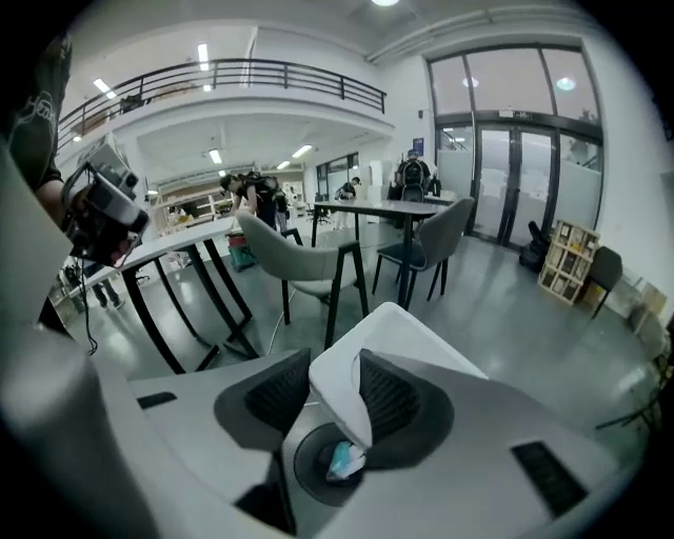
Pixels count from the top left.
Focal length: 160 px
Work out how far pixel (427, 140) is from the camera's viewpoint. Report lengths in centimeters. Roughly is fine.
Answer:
260
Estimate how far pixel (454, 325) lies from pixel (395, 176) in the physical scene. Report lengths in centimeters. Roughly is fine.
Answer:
344
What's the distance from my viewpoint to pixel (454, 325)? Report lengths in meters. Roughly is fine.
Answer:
0.93
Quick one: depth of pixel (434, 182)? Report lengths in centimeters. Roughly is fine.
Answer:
272
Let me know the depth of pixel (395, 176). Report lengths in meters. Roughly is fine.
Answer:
3.16
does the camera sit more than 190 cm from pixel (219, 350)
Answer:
No
